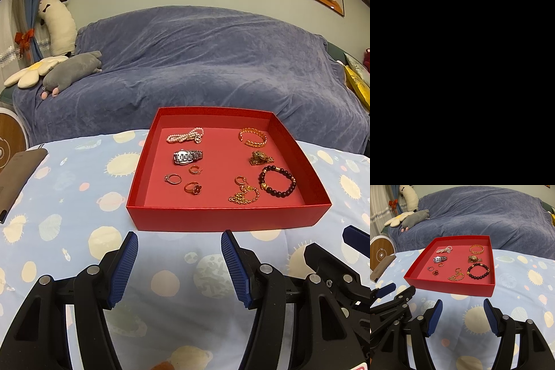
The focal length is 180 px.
**So is the blue cover at (194, 71) further from the camera than 0.3 m, would you say? Answer yes or no.**
Yes

**What's the distance between the surface at (232, 220) and the silver watch at (187, 157) (m)?**
0.136

**Looking at this photo, what's the depth of the silver watch at (187, 157) (m)?**
0.279

**Checking: how far is the gold watch at (261, 158) from my camera right now (m)?**
0.269

**For this image, determine the depth of the red tray at (225, 218). (Unit: m)**
0.176

**Which is the more distant of the surface at (235, 305) and the surface at (66, 284)?**
surface at (235, 305)

**Guess how far the surface at (46, 262) is from the lens. (Unit: m)**
0.163

**the depth at the surface at (324, 263) (m)?**
0.083

